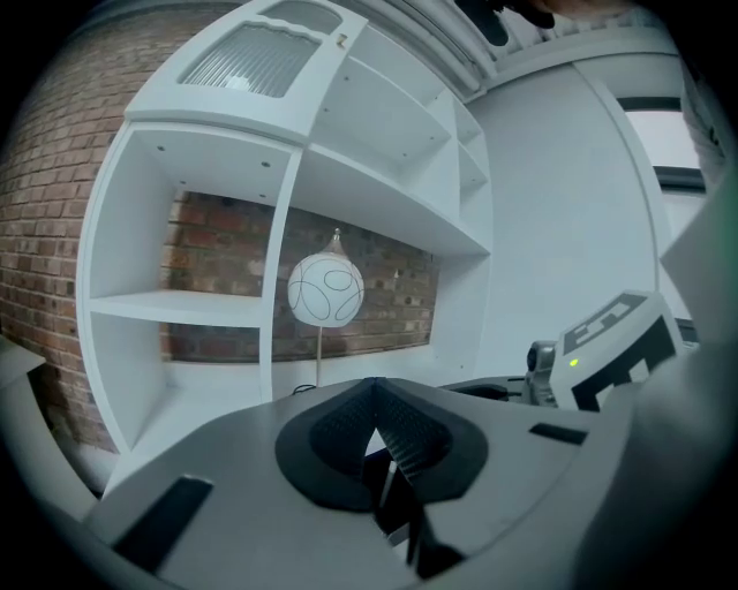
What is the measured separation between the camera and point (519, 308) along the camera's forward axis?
501 mm

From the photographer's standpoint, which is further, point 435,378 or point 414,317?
point 414,317

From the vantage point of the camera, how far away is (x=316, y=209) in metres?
0.423

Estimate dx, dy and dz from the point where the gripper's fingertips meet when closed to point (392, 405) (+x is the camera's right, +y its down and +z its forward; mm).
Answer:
(3, 9, -26)

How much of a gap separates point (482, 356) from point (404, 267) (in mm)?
485

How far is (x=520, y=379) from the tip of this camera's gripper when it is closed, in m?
0.119

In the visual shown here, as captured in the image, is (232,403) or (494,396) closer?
(494,396)

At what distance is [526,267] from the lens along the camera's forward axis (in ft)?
1.604

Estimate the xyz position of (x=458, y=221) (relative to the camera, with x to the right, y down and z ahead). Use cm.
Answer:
(23.9, -19.2, 43.2)

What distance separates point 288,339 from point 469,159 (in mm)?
874

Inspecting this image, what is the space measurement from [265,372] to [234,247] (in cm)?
37.8

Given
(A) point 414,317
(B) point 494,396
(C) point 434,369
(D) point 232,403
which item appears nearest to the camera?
(B) point 494,396

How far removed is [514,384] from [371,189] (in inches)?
14.14

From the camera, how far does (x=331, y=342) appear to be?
22.84 inches

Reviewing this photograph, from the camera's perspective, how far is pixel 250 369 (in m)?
0.372

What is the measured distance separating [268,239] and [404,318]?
61.1 cm

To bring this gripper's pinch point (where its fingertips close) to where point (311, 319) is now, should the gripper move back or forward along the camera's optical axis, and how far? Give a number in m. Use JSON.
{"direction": "forward", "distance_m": 0.143}

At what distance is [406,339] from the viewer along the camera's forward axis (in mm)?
790

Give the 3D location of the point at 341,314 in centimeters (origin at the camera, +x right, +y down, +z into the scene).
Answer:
(-4.5, 3.5, 26.1)

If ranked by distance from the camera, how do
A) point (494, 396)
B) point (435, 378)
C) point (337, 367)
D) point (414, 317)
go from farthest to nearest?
point (414, 317) > point (435, 378) > point (337, 367) > point (494, 396)

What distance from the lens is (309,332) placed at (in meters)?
0.535

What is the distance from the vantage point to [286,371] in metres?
0.424

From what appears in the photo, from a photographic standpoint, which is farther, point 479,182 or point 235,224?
point 479,182

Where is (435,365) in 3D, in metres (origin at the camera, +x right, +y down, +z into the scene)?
(0.285, 0.335, 0.720)

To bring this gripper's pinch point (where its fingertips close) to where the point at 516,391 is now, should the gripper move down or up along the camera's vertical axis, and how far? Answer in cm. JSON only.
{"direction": "down", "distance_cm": 2.1}

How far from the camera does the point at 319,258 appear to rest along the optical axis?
0.848 feet

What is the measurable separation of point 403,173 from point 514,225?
46.8 centimetres
